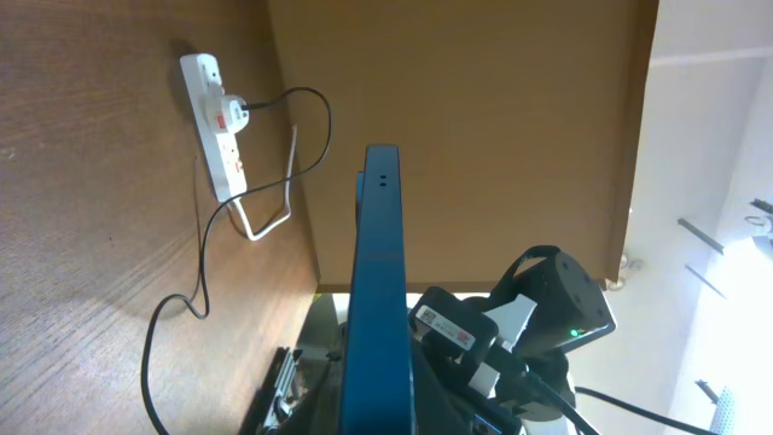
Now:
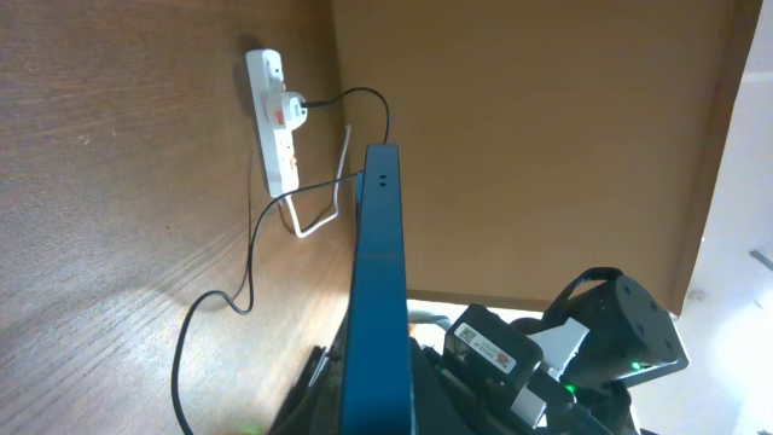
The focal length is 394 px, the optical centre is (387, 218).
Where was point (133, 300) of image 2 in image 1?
[78, 314]
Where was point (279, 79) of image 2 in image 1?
[217, 83]
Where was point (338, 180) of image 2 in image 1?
[288, 180]
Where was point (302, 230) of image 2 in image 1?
[254, 232]
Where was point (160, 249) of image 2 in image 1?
[103, 261]
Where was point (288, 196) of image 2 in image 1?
[236, 199]
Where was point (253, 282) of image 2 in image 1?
[207, 287]
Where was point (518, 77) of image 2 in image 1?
[455, 70]
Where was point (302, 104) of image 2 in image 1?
[243, 107]
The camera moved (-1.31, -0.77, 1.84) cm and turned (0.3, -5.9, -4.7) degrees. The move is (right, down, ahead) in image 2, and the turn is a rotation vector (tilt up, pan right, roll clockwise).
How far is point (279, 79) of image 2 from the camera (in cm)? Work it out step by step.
Same point in image 1: (217, 83)
Lens distortion: small
Corrected for the turn = (217, 83) rotated by (-0.3, 5.9, 4.7) degrees = (274, 79)
Shift in x = 274 - 279 = -5 px, too small to triangulate
Depth by eye ≈ 55.6 cm
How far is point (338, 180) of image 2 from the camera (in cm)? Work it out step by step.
Same point in image 1: (288, 180)
Lens distortion: small
Corrected for the turn = (288, 180) rotated by (-0.3, 5.9, 4.7) degrees = (333, 177)
Shift in x = 333 - 338 = -5 px, too small to triangulate
Depth by eye ≈ 86.9 cm
